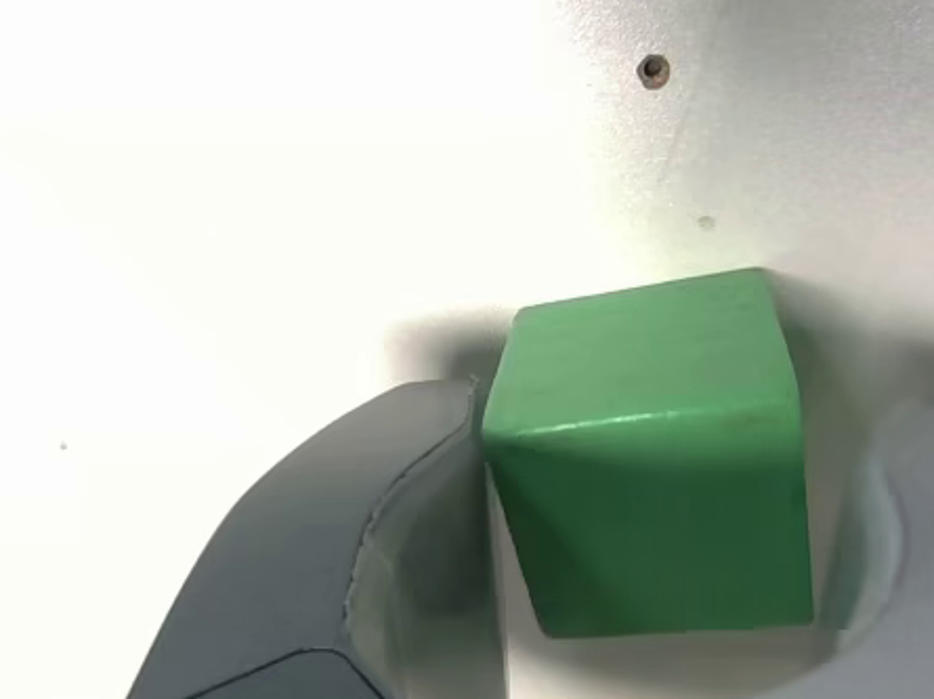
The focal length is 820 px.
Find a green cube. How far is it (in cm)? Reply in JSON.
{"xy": [641, 414], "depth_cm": 10.0}
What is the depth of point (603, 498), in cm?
10.6
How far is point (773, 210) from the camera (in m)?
0.12
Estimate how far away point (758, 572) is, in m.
0.11
